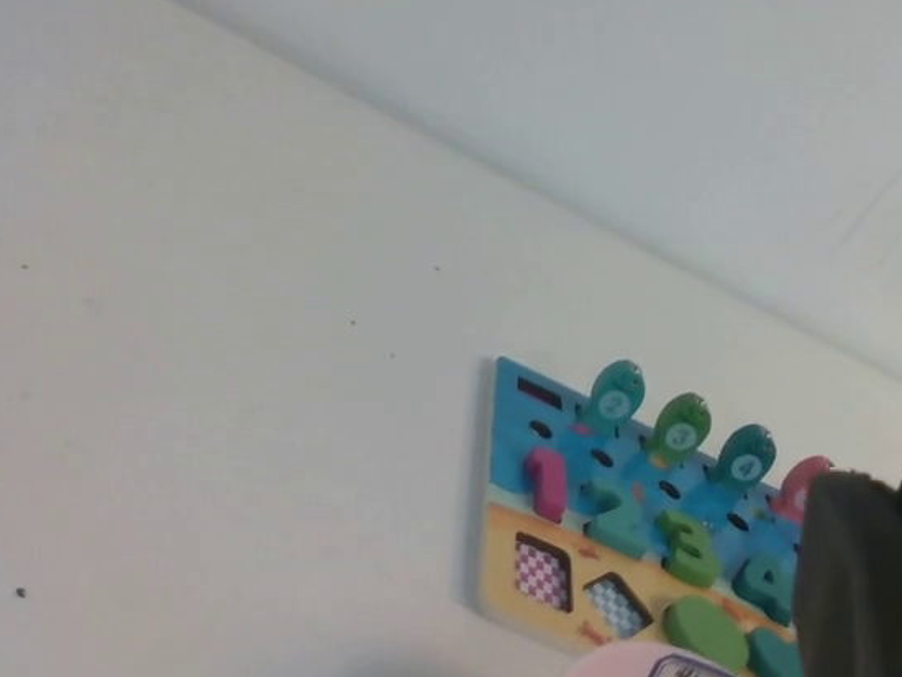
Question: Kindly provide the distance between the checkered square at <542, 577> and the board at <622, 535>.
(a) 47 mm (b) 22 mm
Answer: a

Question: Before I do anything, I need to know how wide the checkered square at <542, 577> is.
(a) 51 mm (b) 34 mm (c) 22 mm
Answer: c

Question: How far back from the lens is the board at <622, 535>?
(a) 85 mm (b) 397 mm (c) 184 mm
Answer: b

